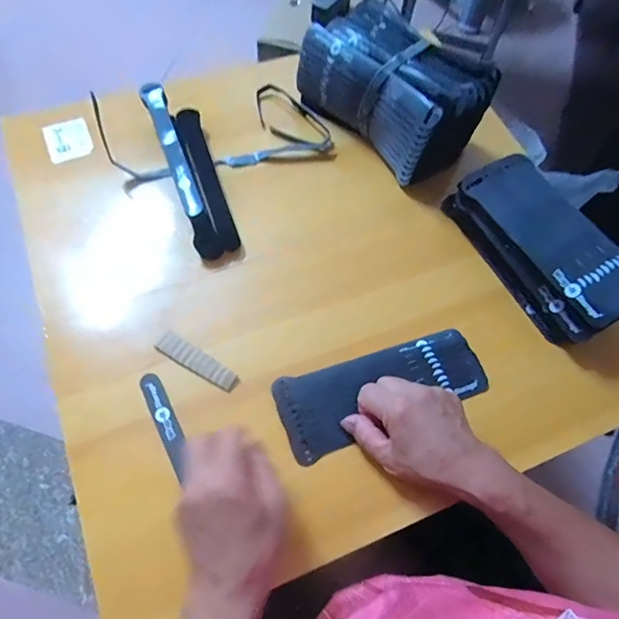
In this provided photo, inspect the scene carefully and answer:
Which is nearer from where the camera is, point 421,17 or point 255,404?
point 255,404

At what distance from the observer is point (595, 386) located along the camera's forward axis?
415 mm

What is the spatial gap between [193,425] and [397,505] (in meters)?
0.193

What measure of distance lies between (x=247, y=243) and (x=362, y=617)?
0.369 metres

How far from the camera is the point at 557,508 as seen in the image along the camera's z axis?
13.21 inches

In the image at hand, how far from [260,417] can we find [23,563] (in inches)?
26.49

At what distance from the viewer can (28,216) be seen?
1.585 ft

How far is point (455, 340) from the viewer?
1.432ft

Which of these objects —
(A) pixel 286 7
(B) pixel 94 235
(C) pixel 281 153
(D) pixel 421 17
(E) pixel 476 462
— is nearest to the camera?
(E) pixel 476 462

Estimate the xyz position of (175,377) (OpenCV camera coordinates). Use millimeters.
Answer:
(-127, 65, 405)

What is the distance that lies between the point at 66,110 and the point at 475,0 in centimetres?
149.3

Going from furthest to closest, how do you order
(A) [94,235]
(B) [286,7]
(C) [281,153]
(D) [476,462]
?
1. (B) [286,7]
2. (C) [281,153]
3. (A) [94,235]
4. (D) [476,462]

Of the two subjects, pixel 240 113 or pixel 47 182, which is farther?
pixel 240 113

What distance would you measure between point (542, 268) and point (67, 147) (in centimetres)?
54.5

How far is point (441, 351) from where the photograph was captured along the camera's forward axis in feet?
1.410

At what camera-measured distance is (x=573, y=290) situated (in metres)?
0.419

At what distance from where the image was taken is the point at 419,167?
0.502 m

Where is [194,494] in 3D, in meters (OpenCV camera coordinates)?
(-0.077, 0.123, 0.279)

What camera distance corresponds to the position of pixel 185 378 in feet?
1.332

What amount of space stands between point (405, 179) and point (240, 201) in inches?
7.51

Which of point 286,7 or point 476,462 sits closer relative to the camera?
point 476,462

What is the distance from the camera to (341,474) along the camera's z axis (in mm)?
376

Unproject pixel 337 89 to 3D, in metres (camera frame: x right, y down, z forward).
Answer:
(0.033, -0.258, 0.543)
